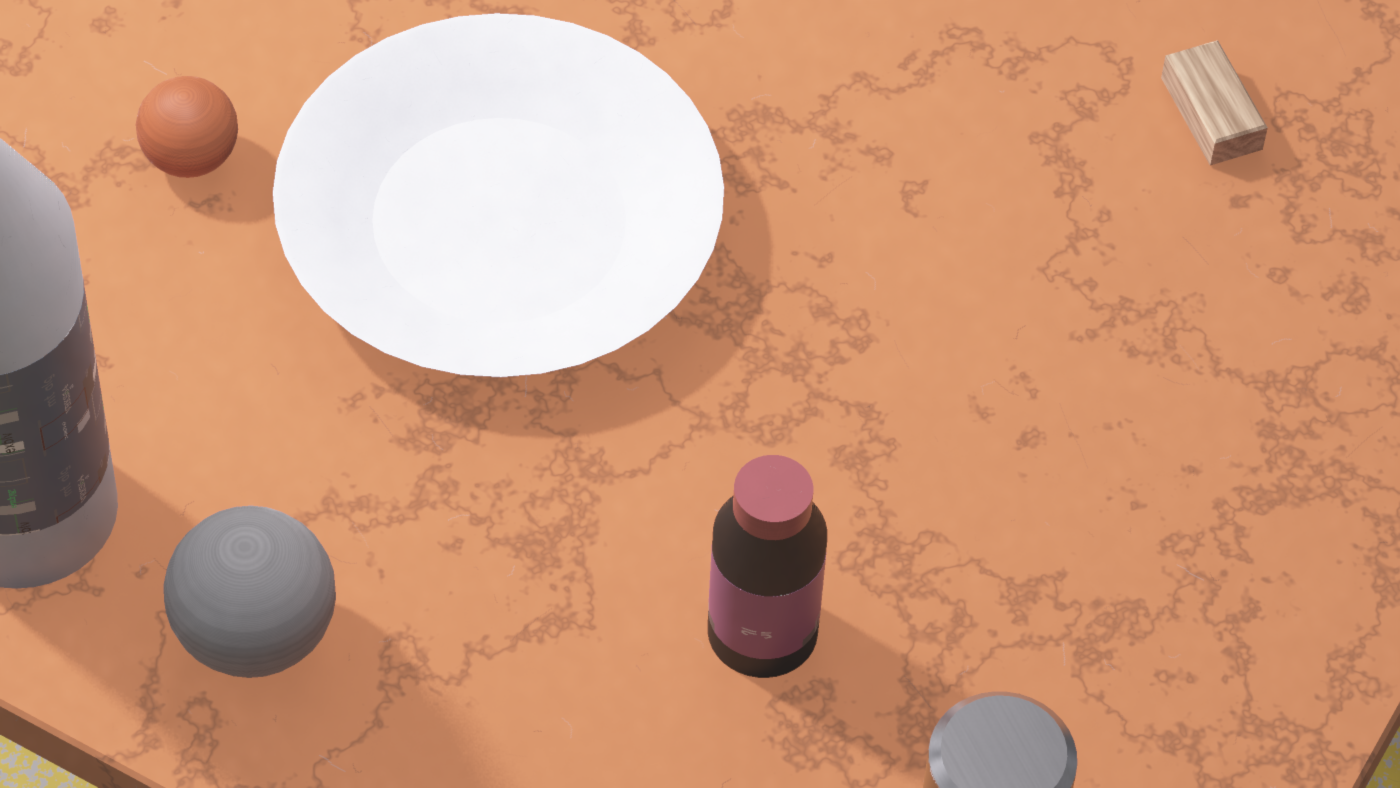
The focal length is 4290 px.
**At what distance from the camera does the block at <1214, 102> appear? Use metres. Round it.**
1.8 meters.

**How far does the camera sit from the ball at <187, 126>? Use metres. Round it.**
1.8 meters.

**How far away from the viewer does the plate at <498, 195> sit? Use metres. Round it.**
1.8 meters.

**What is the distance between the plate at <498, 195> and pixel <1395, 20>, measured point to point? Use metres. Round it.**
0.4 meters.

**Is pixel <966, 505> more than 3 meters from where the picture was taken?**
Nope.

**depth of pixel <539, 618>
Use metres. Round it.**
1.7 meters.

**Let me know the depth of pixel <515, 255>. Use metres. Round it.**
1.8 meters.

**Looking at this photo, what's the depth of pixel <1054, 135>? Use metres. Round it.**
1.8 meters.

